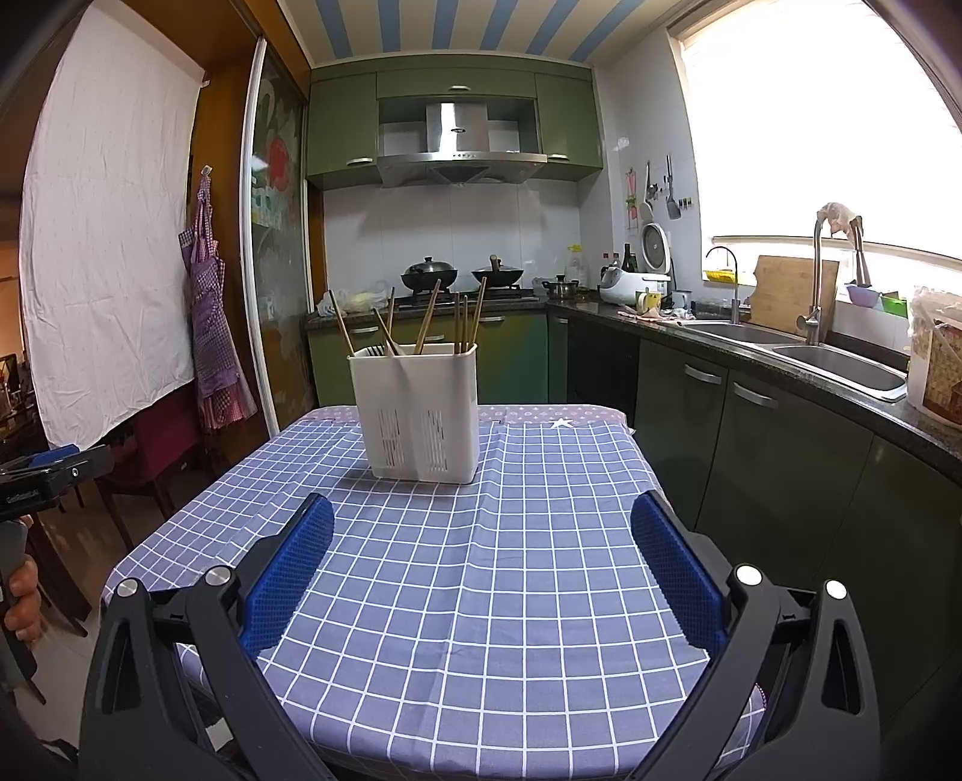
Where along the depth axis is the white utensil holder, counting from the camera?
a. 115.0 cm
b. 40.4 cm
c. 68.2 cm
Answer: b. 40.4 cm
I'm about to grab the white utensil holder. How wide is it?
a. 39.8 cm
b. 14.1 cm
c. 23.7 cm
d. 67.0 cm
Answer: b. 14.1 cm
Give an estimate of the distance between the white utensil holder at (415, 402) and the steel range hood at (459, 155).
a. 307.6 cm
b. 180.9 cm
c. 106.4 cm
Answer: b. 180.9 cm
